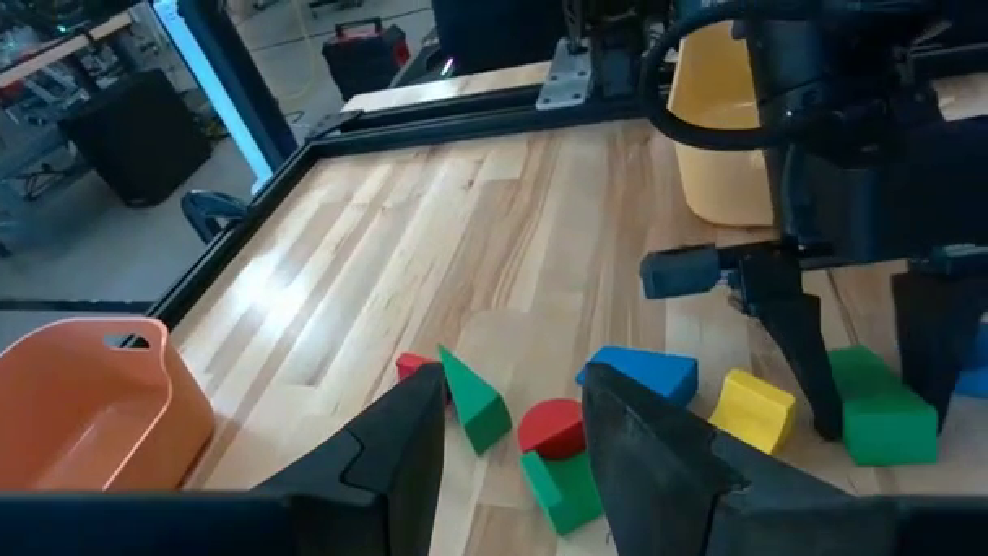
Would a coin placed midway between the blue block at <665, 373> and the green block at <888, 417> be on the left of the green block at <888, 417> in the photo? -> yes
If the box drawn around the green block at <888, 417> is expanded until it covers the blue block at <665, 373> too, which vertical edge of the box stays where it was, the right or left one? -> right
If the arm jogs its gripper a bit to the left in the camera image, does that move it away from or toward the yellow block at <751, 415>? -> away from
